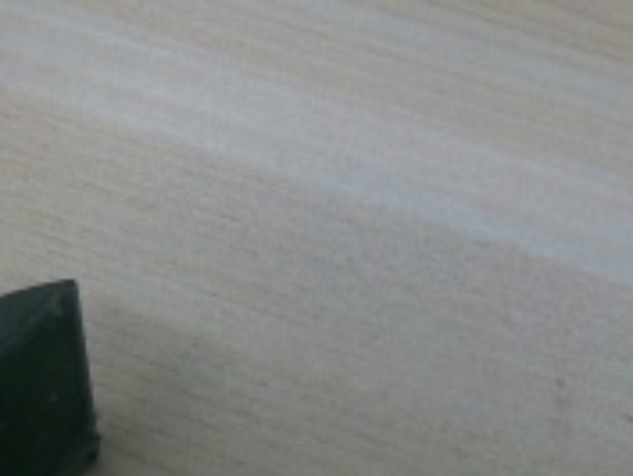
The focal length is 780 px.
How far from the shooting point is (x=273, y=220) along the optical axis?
113 mm

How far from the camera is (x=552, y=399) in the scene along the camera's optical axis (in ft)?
0.32

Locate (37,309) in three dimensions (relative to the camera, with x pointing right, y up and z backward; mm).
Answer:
(-26, -7, -77)

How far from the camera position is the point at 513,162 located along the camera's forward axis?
114 mm

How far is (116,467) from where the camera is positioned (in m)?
0.10

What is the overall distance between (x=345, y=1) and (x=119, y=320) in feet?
0.21

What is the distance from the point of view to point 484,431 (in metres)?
0.10

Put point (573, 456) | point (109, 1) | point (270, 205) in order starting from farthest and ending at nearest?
point (109, 1)
point (270, 205)
point (573, 456)

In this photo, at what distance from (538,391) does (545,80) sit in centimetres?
5.1

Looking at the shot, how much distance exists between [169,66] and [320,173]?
32 millimetres

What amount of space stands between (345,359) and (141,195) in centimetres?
4.0

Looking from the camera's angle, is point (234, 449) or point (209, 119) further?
point (209, 119)

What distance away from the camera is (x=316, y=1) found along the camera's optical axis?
0.13m

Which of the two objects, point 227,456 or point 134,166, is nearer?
point 227,456

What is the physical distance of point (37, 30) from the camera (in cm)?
13.5

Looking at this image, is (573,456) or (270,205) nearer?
(573,456)

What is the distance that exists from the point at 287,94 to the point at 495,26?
1.42 inches

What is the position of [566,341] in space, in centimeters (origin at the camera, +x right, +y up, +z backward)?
(3.3, -1.4, -10.0)

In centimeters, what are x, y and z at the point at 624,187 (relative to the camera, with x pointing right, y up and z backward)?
(4.5, 0.7, -11.0)

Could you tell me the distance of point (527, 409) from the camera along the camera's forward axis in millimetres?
96

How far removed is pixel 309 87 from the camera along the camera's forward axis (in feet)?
0.41

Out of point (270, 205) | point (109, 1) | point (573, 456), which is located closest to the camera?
point (573, 456)
